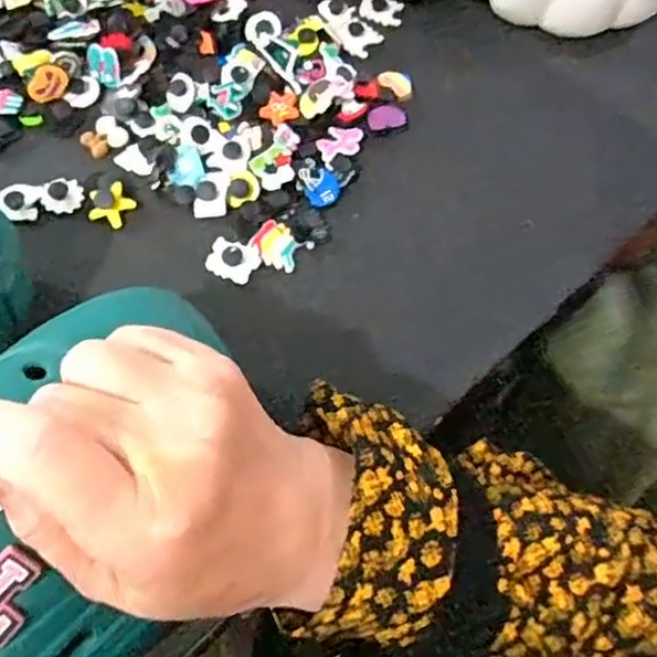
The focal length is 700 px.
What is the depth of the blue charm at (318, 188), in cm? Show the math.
Edge pixels: (300, 187), (342, 187)
Real span ≈ 2.5 cm
Span in the image = 342 - 300 = 42 px
Distance = focal length * real span / span in the image = 700 * 2.5 / 42 = 41.7 cm
